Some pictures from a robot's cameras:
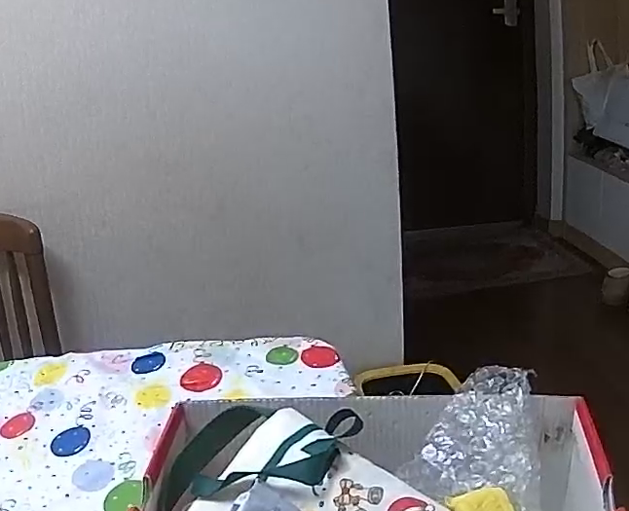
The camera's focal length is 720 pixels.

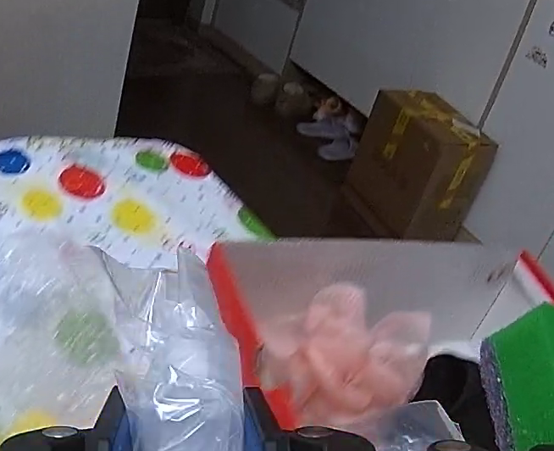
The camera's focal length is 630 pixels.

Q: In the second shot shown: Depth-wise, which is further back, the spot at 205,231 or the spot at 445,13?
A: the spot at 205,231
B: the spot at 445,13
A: B
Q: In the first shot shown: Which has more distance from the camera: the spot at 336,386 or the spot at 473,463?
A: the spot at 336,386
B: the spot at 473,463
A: A
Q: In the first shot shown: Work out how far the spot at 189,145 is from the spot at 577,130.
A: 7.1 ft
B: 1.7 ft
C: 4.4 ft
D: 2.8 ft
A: A
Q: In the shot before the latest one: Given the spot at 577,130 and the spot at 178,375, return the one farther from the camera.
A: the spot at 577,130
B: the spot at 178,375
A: A
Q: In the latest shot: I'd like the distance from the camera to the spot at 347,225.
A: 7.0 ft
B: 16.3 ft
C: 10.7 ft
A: A
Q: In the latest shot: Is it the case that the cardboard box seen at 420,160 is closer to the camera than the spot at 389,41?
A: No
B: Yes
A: B
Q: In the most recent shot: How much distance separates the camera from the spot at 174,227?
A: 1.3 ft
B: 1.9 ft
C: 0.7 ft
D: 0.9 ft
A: B
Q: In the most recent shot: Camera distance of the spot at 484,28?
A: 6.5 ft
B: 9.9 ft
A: A
